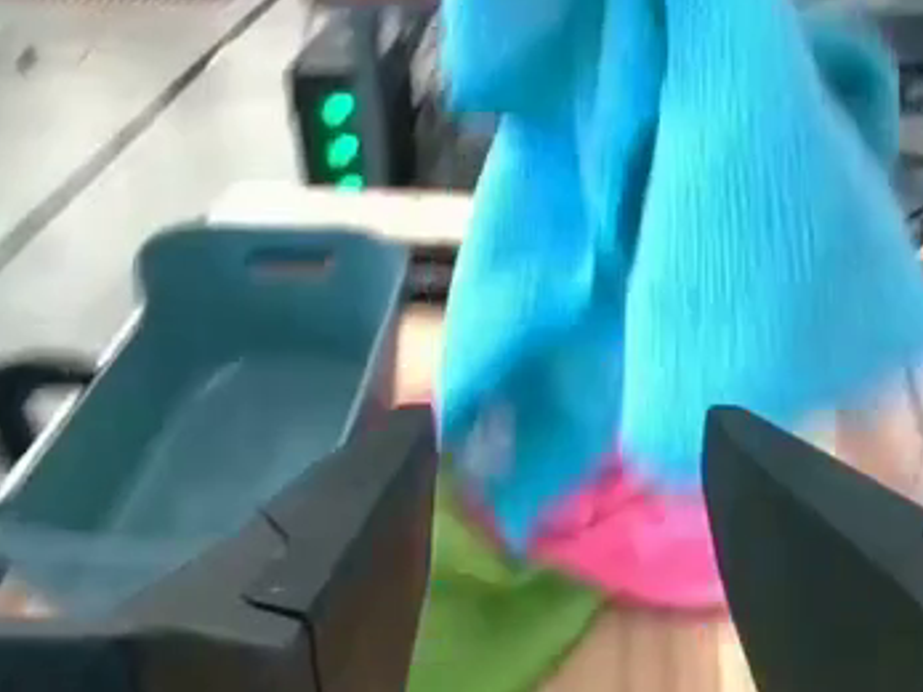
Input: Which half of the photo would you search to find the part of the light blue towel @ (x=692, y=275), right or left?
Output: right
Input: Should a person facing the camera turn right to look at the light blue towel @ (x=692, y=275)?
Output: no
